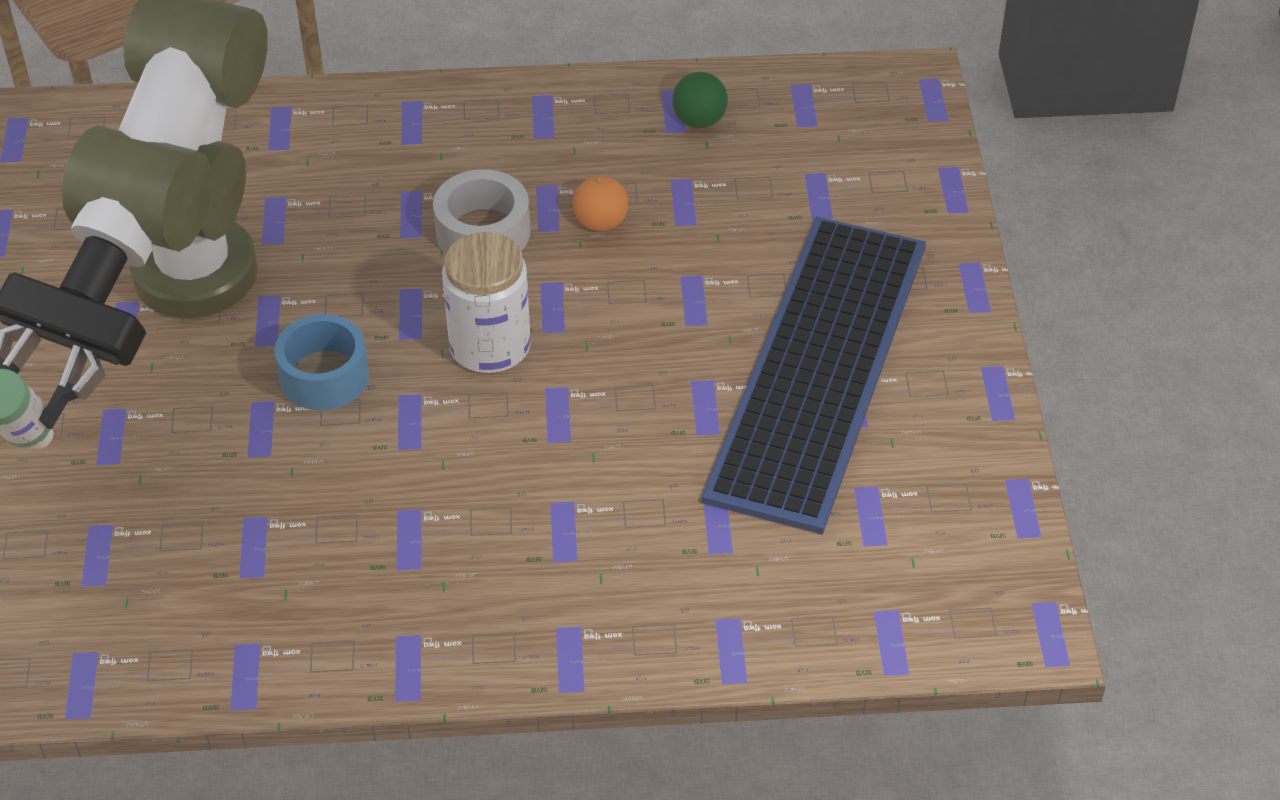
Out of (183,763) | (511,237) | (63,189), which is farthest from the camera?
(183,763)

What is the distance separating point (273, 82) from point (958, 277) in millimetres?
874

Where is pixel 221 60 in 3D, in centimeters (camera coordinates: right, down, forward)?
(-43.4, -35.2, 235.3)

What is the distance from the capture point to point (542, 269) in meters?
2.565

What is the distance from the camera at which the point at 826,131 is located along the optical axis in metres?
2.714

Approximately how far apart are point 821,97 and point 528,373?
0.563 metres

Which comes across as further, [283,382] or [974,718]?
[974,718]

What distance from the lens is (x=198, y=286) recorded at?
2500mm

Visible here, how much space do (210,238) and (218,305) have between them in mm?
102

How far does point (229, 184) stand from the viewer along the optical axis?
244.5 centimetres

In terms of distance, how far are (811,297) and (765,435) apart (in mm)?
208

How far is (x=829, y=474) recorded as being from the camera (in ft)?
7.697

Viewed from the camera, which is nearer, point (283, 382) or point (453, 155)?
point (283, 382)

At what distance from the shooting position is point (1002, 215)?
3.818 m

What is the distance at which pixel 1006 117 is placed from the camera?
397.9cm

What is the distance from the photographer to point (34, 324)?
2.273 metres

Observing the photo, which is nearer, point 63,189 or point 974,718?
point 63,189

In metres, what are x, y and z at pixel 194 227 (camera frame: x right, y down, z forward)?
(-0.462, -0.179, 2.351)

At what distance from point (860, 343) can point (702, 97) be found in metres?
0.393

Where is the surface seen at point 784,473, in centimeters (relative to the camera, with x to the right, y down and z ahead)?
(15.0, 7.6, 234.7)

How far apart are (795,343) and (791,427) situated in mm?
120

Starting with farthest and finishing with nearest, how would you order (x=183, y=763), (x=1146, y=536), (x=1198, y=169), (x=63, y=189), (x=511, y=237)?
1. (x=1198, y=169)
2. (x=1146, y=536)
3. (x=183, y=763)
4. (x=511, y=237)
5. (x=63, y=189)

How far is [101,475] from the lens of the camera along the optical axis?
2370 millimetres
